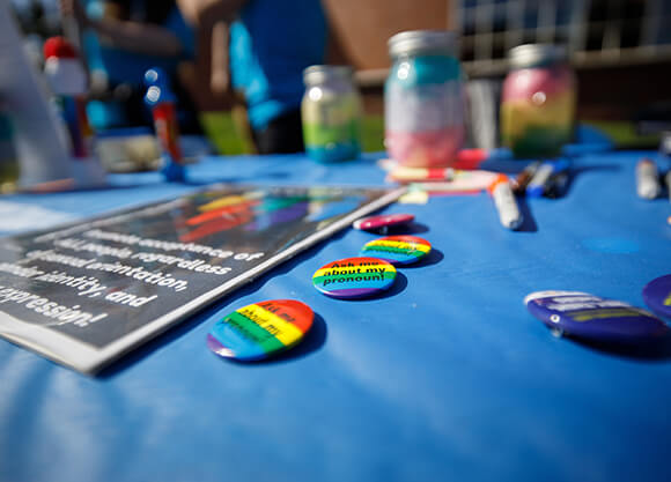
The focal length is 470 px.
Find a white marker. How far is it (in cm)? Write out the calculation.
Pixel: (506, 202)
Opposite edges: (496, 176), (514, 228)
Apparent span = √((514 - 496)² + (228 - 176)²) = 55 px
Physical span ≈ 4.1 cm
Distance = focal length · physical span / apparent span = 470 · 4.1 / 55 = 35.0 cm
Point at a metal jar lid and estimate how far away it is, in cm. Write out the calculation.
Pixel: (422, 42)
Opposite edges: (388, 44), (456, 41)
Apparent span = √((456 - 388)² + (44 - 41)²) = 68 px
Physical span ≈ 6.6 cm
Distance = focal length · physical span / apparent span = 470 · 6.6 / 68 = 45.6 cm
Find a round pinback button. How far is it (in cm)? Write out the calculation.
Pixel: (594, 317)
Opposite edges: (524, 303), (668, 331)
Apparent span = √((668 - 524)² + (331 - 303)²) = 147 px
Physical span ≈ 6.4 cm
Distance = focal length · physical span / apparent span = 470 · 6.4 / 147 = 20.5 cm
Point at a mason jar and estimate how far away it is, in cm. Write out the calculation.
Pixel: (424, 99)
Opposite edges: (424, 30), (424, 167)
Apparent span = 167 - 30 = 137 px
Physical span ≈ 13.4 cm
Distance = focal length · physical span / apparent span = 470 · 13.4 / 137 = 46.0 cm
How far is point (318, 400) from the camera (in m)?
0.19
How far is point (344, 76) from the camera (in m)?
0.58
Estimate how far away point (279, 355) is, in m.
0.21
